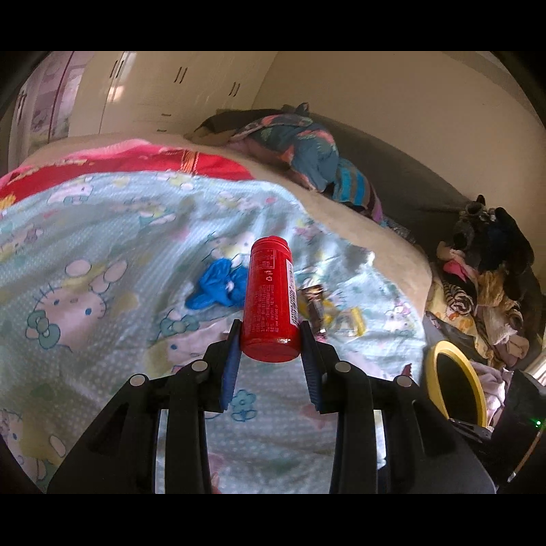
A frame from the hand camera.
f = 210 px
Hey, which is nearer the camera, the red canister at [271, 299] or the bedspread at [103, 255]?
red canister
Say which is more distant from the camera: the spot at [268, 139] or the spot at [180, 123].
spot at [180, 123]
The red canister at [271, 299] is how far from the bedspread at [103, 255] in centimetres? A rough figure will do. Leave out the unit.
22
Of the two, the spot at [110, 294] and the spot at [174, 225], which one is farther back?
spot at [174, 225]
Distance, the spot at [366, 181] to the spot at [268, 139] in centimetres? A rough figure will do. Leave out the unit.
65
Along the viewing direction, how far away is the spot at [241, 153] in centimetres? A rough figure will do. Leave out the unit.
126
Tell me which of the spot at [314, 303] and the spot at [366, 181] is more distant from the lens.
spot at [366, 181]
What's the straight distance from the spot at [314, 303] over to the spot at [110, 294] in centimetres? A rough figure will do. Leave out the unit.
22
